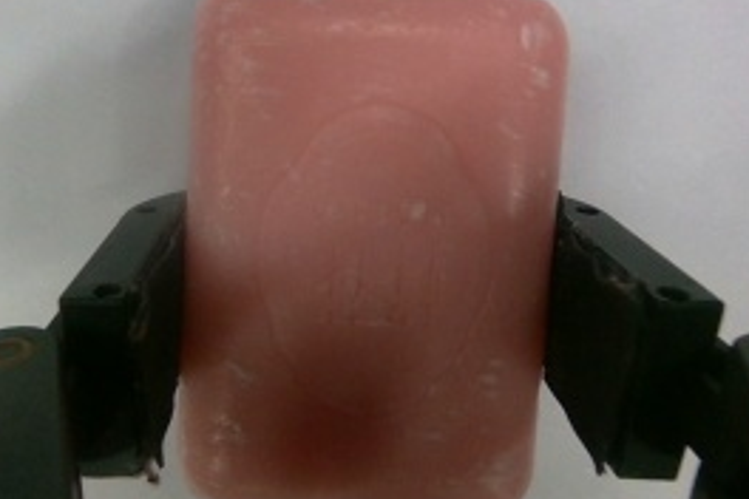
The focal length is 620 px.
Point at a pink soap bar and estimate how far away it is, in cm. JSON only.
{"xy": [378, 86], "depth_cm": 7.1}
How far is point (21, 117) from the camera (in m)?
0.112
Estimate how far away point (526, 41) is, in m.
0.071
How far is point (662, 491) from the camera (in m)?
0.117
